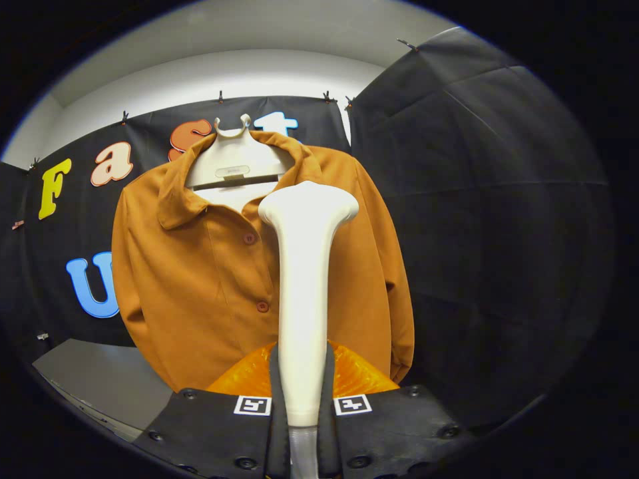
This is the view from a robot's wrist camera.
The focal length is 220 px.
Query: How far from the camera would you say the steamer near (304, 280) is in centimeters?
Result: About 12.7 cm.
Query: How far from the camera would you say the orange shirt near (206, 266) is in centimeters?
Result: About 24.5 cm.
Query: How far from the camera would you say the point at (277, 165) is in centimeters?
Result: About 29.3 cm.
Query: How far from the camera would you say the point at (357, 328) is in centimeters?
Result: About 29.9 cm.
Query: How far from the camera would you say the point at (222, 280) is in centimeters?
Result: About 24.9 cm.
